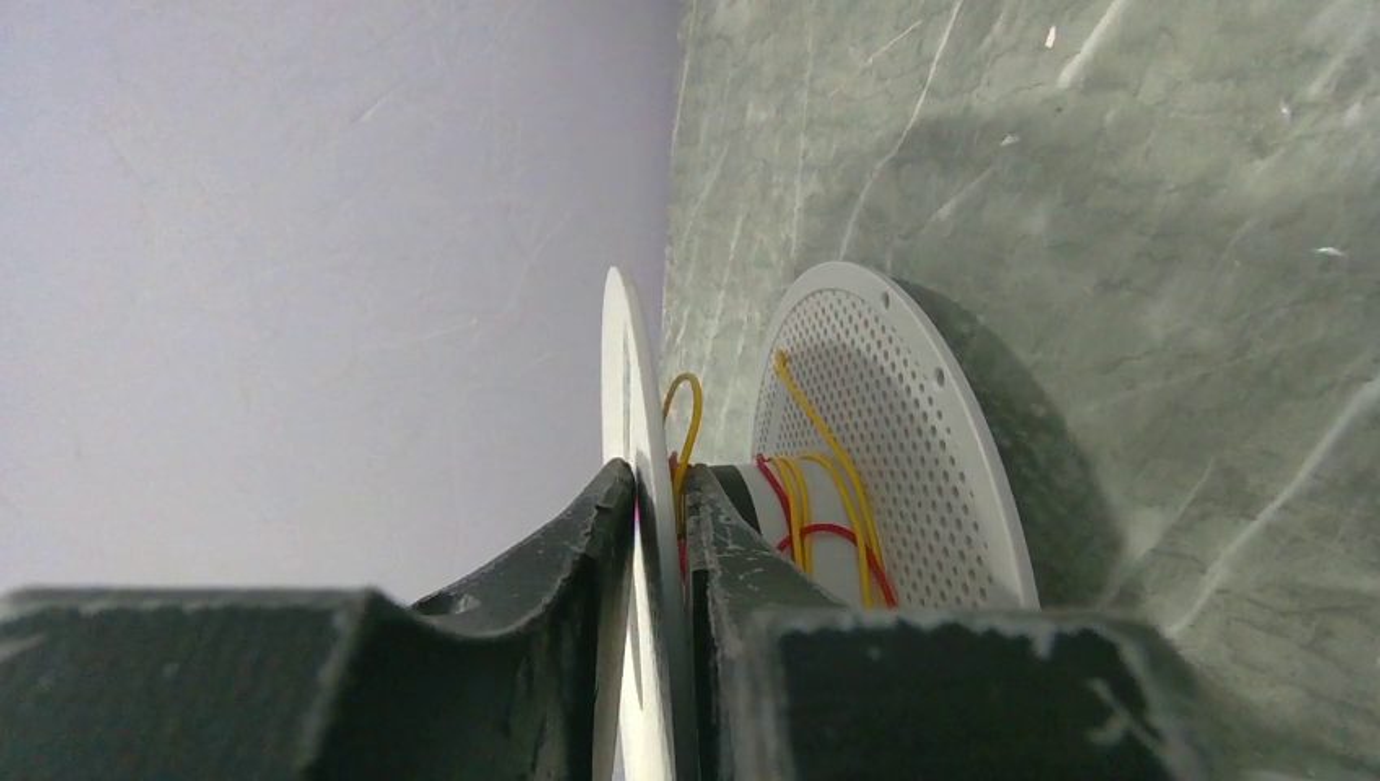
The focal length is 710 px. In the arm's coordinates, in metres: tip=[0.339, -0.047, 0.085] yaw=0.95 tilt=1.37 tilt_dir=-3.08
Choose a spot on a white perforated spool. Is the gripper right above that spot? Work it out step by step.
White perforated spool: pixel (874, 366)
Spot straight below the gripper: (924, 468)
Offset right in the picture: about -0.024 m
Offset up in the picture: about 0.026 m
Picture right, in the arm's axes = (cos(yaw), sin(yaw)) = (cos(0.95), sin(0.95)) = (0.582, 0.813)
Picture up, in the arm's axes = (-sin(yaw), cos(yaw)) = (-0.813, 0.582)
Move = offset right * picture right + offset up * picture up = -0.024 * (0.582, 0.813) + 0.026 * (-0.813, 0.582) = (-0.035, -0.004) m
Target = tip + move = (0.339, -0.047) + (-0.035, -0.004) = (0.304, -0.051) m
Length of the move = sqrt((-0.035)^2 + (-0.004)^2) = 0.035 m
Lined up (within 0.02 m)? 0.035 >= 0.02, so no
